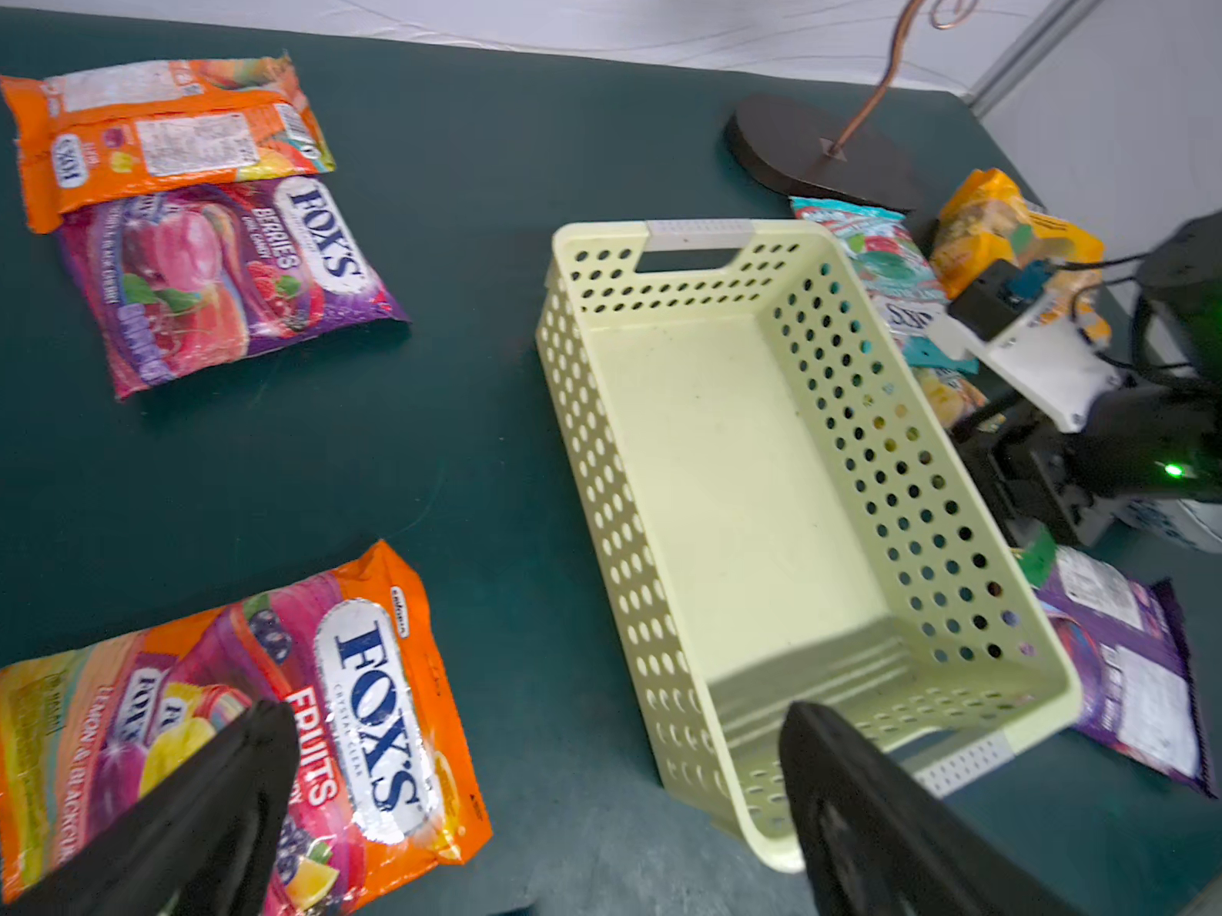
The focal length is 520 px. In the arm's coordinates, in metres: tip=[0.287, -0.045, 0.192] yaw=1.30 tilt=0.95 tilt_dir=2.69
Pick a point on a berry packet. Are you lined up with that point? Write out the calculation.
Berry packet: pixel (216, 272)
Going straight down, the gripper lands at: (450, 722)
Offset right in the picture ≈ -0.145 m
Offset up in the picture ≈ 0.208 m
Picture right, in the arm's axes = (cos(yaw), sin(yaw)) = (cos(1.30), sin(1.30)) = (0.267, 0.964)
Picture up, in the arm's axes = (-sin(yaw), cos(yaw)) = (-0.964, 0.267)
Move = offset right × picture right + offset up × picture up = -0.145 × (0.267, 0.964) + 0.208 × (-0.964, 0.267) = (-0.239, -0.084) m
New position = tip + move = (0.287, -0.045) + (-0.239, -0.084) = (0.048, -0.129) m
Length of the move = √((-0.239)² + (-0.084)²) = 0.253 m
Lined up (within 0.02 m)? 0.253 ≥ 0.02, so no
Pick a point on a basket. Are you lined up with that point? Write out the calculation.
Basket: pixel (806, 564)
Going straight down, the gripper lands at: (450, 722)
Offset right in the picture ≈ 0.220 m
Offset up in the picture ≈ 0.083 m
Picture right, in the arm's axes = (cos(yaw), sin(yaw)) = (cos(1.30), sin(1.30)) = (0.267, 0.964)
Picture up, in the arm's axes = (-sin(yaw), cos(yaw)) = (-0.964, 0.267)
Move = offset right × picture right + offset up × picture up = 0.220 × (0.267, 0.964) + 0.083 × (-0.964, 0.267) = (-0.021, 0.234) m
New position = tip + move = (0.287, -0.045) + (-0.021, 0.234) = (0.266, 0.189) m
Length of the move = √((-0.021)² + 0.234²) = 0.235 m
Lined up (within 0.02 m)? 0.235 ≥ 0.02, so no
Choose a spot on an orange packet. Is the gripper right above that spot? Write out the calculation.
Orange packet: pixel (159, 125)
Going straight down, the gripper lands at: (450, 722)
Offset right in the picture ≈ -0.199 m
Offset up in the picture ≈ 0.304 m
Picture right, in the arm's axes = (cos(yaw), sin(yaw)) = (cos(1.30), sin(1.30)) = (0.267, 0.964)
Picture up, in the arm's axes = (-sin(yaw), cos(yaw)) = (-0.964, 0.267)
Move = offset right × picture right + offset up × picture up = -0.199 × (0.267, 0.964) + 0.304 × (-0.964, 0.267) = (-0.346, -0.111) m
New position = tip + move = (0.287, -0.045) + (-0.346, -0.111) = (-0.059, -0.156) m
Length of the move = √((-0.346)² + (-0.111)²) = 0.363 m
Lined up (within 0.02 m)? 0.363 ≥ 0.02, so no
